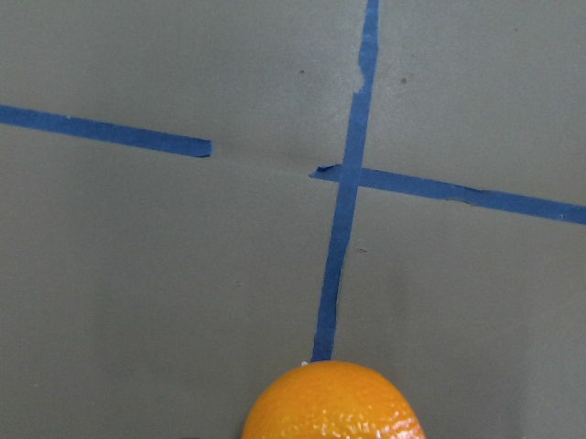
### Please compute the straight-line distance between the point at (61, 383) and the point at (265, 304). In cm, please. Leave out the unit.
9.9

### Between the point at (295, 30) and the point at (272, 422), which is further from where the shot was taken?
point at (295, 30)

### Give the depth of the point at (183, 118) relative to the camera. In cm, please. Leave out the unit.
21.8

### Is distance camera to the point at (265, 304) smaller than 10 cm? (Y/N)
N

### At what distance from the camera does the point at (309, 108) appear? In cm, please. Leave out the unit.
22.2

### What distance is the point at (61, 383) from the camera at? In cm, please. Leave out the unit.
19.4

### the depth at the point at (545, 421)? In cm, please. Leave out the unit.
20.2

